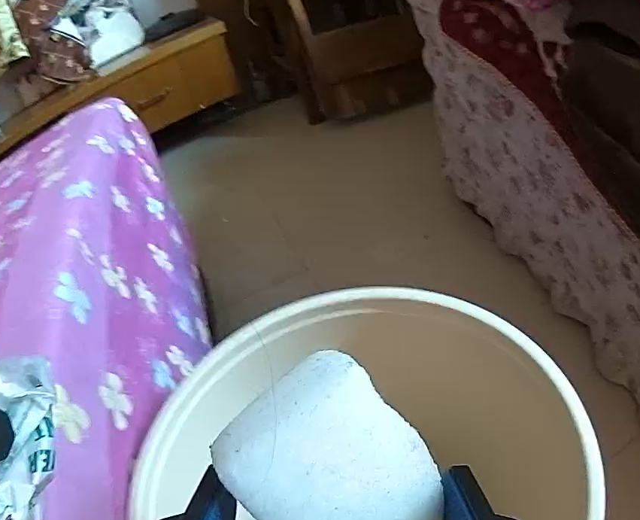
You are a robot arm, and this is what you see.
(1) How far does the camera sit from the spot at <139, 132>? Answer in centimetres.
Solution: 70
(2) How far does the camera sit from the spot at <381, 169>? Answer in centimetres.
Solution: 112
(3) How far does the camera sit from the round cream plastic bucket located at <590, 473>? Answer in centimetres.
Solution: 18
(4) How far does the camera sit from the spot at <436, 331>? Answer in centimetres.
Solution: 29
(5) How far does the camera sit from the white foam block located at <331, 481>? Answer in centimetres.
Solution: 10
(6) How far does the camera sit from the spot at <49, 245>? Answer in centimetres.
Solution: 33
